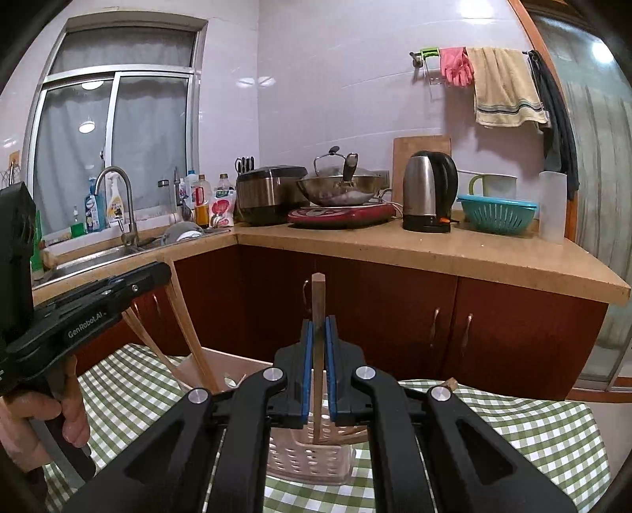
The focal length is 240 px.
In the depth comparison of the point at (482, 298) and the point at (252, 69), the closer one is the point at (482, 298).
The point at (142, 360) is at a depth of 410 millimeters.
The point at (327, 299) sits 643 millimeters from the camera.
